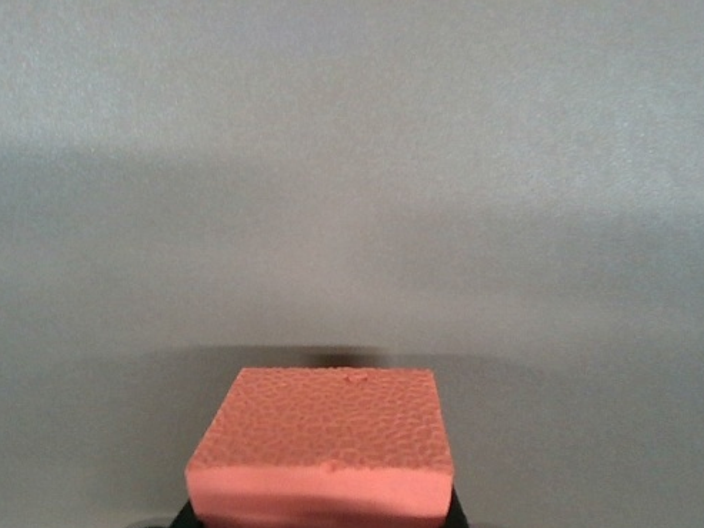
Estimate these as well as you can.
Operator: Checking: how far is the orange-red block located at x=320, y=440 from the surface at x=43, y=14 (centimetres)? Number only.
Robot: 16.2
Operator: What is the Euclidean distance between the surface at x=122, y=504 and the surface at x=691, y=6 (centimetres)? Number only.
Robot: 27.4
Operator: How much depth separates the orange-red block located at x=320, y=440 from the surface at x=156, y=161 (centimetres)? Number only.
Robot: 6.6
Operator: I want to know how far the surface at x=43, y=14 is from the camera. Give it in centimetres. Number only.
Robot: 18.4
